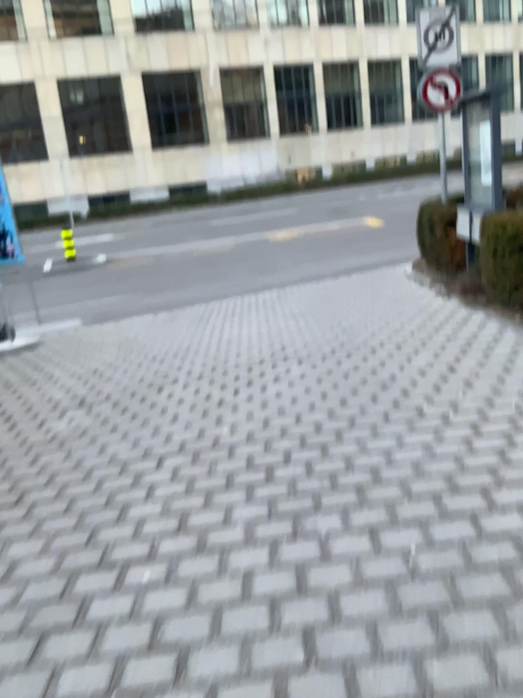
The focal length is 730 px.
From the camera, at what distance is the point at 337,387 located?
4907 millimetres

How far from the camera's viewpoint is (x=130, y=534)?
10.5 ft

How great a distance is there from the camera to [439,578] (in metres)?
2.51

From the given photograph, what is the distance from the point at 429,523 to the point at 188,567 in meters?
0.97

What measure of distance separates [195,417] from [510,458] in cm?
208

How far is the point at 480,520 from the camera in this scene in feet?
9.41

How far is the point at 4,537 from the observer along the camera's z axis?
11.1 feet

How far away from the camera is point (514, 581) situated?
243 centimetres

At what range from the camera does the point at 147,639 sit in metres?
2.40

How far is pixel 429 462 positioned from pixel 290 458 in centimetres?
72

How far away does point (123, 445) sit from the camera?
4.45 meters

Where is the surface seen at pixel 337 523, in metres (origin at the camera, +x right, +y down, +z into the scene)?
(0.32, 0.72, 3.01)

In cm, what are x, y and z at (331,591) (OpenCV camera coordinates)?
(24, 84, 253)

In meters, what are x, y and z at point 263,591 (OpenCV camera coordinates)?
(0.01, 0.86, 2.58)

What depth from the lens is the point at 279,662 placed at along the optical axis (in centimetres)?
218
